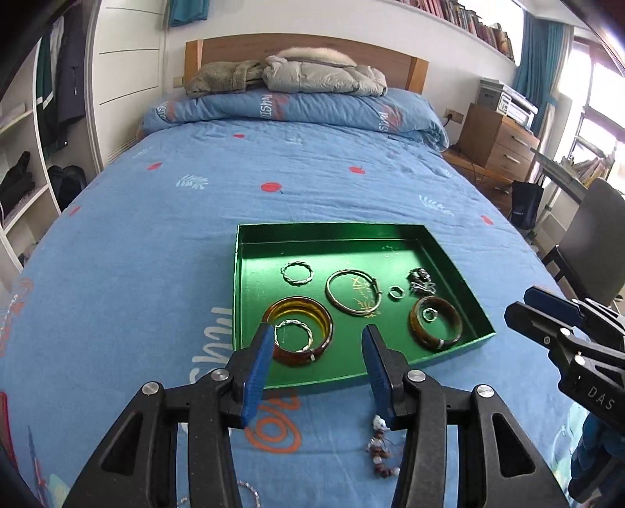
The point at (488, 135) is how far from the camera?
115.1 cm
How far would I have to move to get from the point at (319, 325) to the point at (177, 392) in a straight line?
19.2 cm
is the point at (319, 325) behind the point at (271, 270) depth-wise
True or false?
False
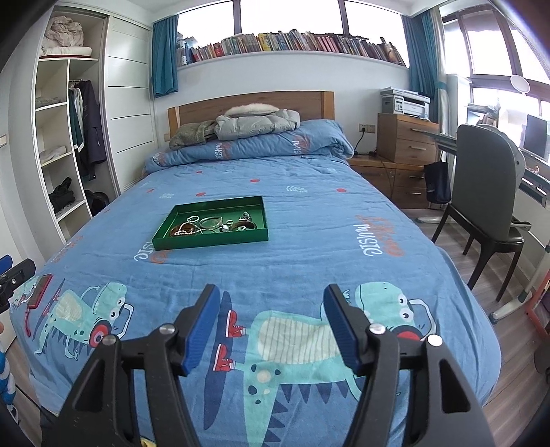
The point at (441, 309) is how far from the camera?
27.0 cm
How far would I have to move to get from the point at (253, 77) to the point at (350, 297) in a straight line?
195.5 cm
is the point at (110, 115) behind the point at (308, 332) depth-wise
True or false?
True
